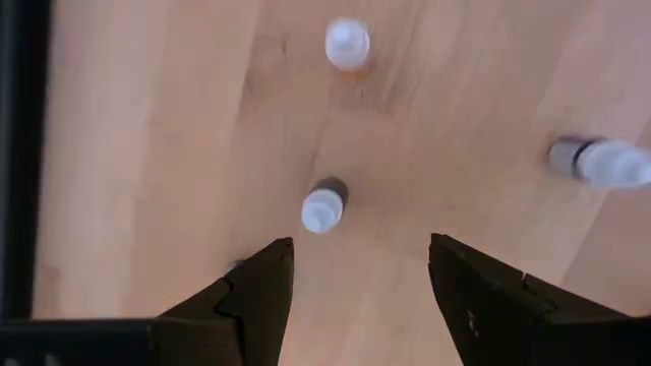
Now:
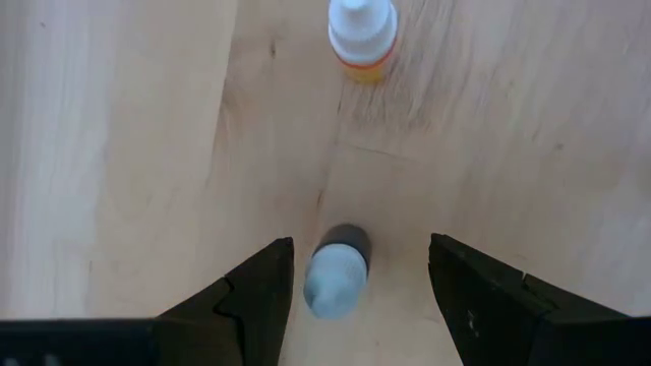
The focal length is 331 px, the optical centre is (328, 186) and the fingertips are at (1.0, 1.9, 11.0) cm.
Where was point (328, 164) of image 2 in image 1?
[321, 134]
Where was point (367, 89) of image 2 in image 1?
[351, 82]
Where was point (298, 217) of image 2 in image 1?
[298, 171]
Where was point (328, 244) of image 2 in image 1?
[318, 190]
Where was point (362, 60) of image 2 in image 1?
[347, 68]
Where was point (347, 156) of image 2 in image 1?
[335, 128]
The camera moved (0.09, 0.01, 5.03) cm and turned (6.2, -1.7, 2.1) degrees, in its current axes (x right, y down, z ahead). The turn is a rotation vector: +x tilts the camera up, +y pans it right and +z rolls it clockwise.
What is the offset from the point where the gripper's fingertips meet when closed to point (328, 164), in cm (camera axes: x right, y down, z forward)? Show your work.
Match in image 1: (321, 134)
Lens distortion: small
Without the rotation = (321, 134) rotated by (-6.2, 1.7, -2.1) degrees = (330, 170)
Shift in y = 170 - 164 = 6 px, too small to triangulate
Estimated depth ≈ 12.1 cm
Right of the camera = (x - centre x) × depth / focal length = (328 - 328) × 12.1 / 331 = 0.0 cm
Down from the camera = (y - centre y) × depth / focal length = (164 - 186) × 12.1 / 331 = -0.8 cm
From the fingertips = (right, down, depth) - fingertips = (0.0, -0.8, 12.1) - (1.0, 1.9, 11.0) = (-1.0, -2.7, 1.1) cm
Between the fingers? no
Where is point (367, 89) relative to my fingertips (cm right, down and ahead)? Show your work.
Match in image 1: (351, 82)
Lens distortion: small
Without the rotation = (351, 82) rotated by (-6.2, 1.7, -2.1) degrees = (357, 119)
Shift in y = 119 - 89 = 30 px
Pixels from centre = 119 - 186 = -67 px
Depth = (focal length × move down - pixels from centre × move ahead) / shift = (331 × 0.01 - (-67) × 5.03) / 30 = (3.31 - (-337.01)) / 30 = 340.32 / 30 = 11.3 cm
Right of the camera = (x - centre x) × depth / focal length = (367 - 328) × 11.3 / 331 = 1.3 cm
Down from the camera = (y - centre y) × depth / focal length = (89 - 186) × 11.3 / 331 = -3.3 cm
From the fingertips = (right, down, depth) - fingertips = (1.3, -3.3, 11.3) - (1.0, 1.9, 11.0) = (0.3, -5.2, 0.3) cm
Between the fingers? no
